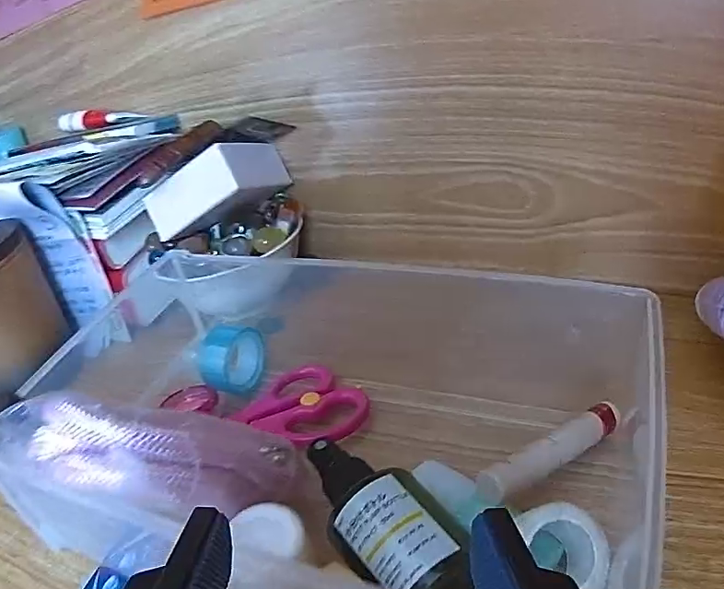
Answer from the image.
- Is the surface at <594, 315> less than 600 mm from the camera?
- yes
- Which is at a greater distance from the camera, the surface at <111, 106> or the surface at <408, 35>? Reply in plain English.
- The farther one is the surface at <111, 106>.
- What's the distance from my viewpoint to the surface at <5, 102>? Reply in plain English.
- 451 mm.
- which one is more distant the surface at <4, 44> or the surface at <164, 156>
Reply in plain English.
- It would be the surface at <4, 44>.
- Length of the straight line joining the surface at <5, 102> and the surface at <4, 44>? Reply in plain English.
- It's about 61 mm.
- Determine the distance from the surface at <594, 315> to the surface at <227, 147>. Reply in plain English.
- Approximately 236 mm.
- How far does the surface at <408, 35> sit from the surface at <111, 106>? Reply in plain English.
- Straight line: 250 mm.
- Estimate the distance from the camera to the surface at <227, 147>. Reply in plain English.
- 342 mm from the camera.
